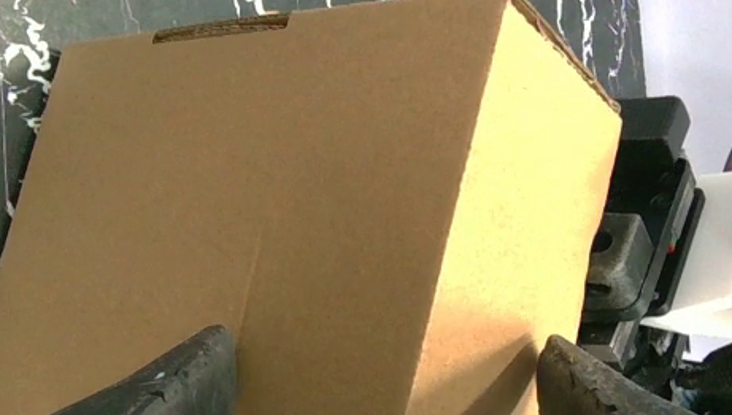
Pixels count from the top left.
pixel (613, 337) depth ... 17.0 cm
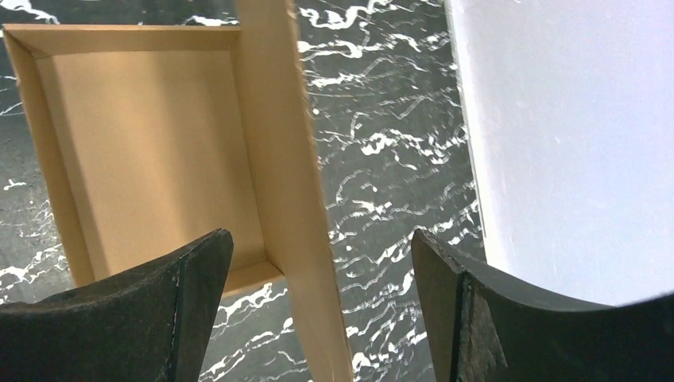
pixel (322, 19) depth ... 43.4 cm
